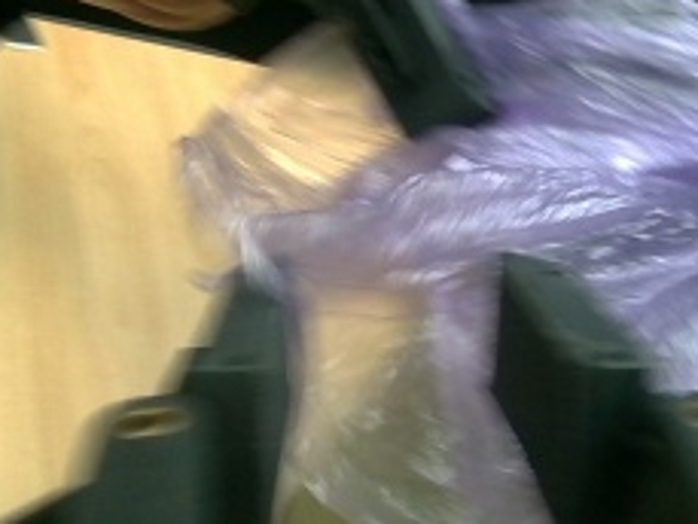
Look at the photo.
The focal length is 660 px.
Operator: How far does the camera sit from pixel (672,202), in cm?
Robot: 13.7 cm from the camera.
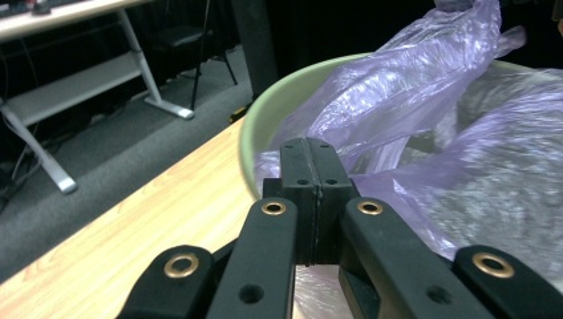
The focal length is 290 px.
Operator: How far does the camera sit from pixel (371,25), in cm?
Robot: 114.0 cm from the camera.
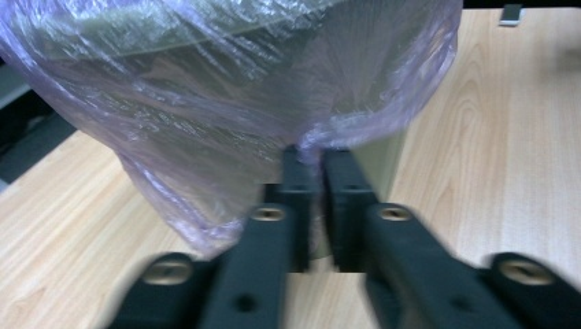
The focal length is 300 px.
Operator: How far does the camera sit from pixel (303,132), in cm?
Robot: 11.3 cm from the camera.
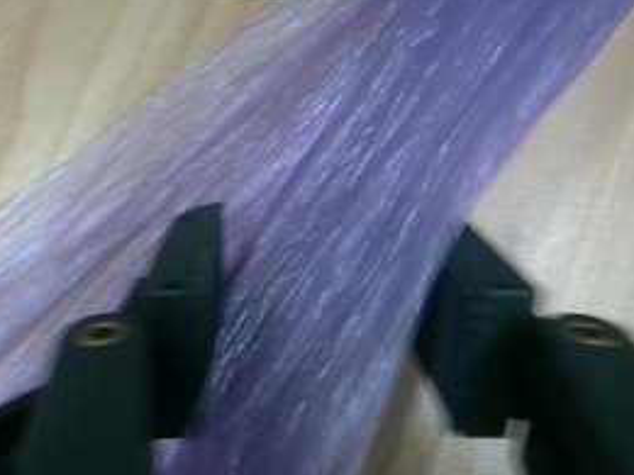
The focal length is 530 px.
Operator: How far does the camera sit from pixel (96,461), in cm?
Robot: 5.0 cm from the camera.
